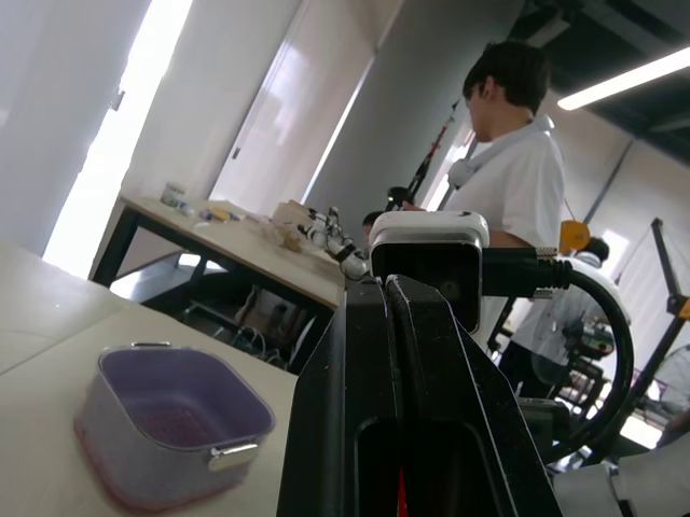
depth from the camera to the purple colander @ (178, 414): 0.455 m
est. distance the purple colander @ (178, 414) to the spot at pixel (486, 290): 0.404 m
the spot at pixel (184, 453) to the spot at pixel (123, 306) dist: 0.409 m
